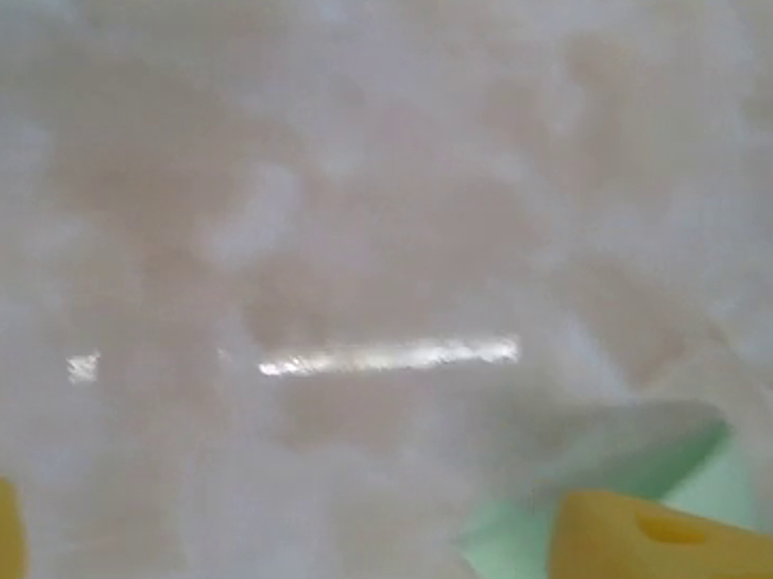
How close are the fingertips to the thin pale mint-green paper sheet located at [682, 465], distance-wise in inches? Around 6.0 in
